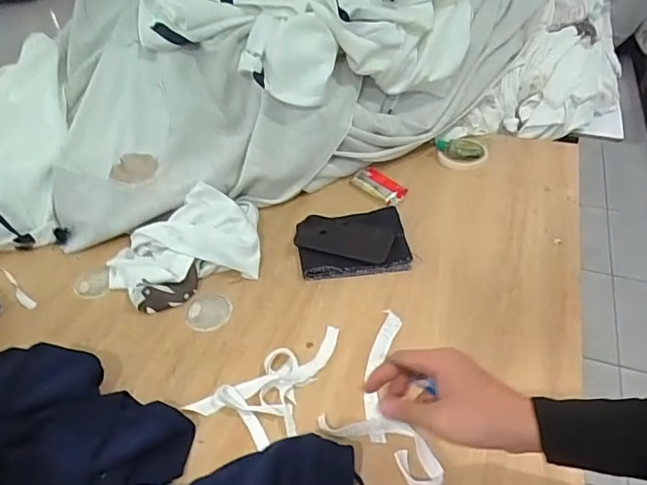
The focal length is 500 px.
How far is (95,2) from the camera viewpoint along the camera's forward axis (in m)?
0.915

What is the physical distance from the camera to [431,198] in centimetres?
88.8

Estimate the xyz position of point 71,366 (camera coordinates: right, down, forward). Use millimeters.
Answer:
(-308, 152, 608)

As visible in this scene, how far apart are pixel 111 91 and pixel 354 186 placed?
18.79 inches

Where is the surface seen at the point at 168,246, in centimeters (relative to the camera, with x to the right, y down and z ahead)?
(-24.4, 0.7, 78.3)

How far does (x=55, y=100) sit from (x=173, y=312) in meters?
0.523

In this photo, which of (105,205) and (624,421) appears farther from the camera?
(105,205)

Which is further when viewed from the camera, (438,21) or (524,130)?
(524,130)

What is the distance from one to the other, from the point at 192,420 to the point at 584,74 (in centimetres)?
97.9

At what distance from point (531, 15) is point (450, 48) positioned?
214 mm

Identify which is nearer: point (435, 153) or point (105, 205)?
point (105, 205)

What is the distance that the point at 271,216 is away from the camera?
0.875m

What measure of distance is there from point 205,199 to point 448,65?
0.578 metres

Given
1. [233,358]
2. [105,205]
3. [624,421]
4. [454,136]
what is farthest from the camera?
[454,136]

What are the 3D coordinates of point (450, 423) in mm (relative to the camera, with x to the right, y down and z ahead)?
(112, 159, 437)

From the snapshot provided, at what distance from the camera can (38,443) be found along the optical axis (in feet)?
1.773

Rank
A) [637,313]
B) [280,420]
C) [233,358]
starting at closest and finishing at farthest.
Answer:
[280,420] → [233,358] → [637,313]

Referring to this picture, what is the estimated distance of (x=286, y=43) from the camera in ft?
2.801

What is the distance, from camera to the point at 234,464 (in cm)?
52.9

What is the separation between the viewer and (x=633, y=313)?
167.8cm

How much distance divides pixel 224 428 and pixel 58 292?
14.94 inches

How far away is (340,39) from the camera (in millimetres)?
884

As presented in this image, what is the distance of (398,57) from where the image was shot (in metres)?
0.908
